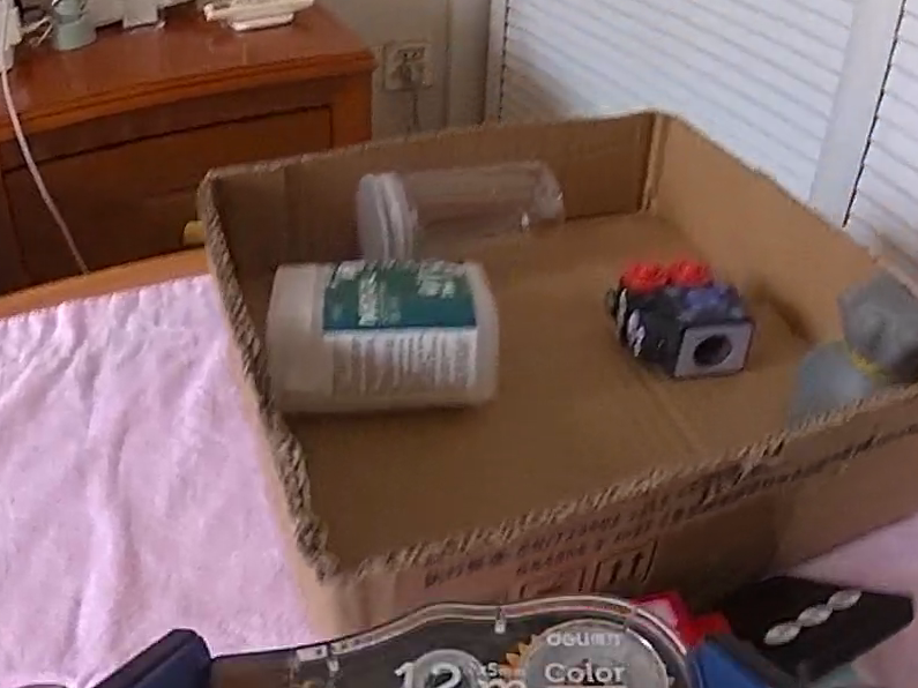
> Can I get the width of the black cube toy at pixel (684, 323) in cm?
5.7 centimeters
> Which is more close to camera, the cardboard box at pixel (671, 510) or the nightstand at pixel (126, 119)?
the cardboard box
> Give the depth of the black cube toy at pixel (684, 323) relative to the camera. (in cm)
33.4 centimeters
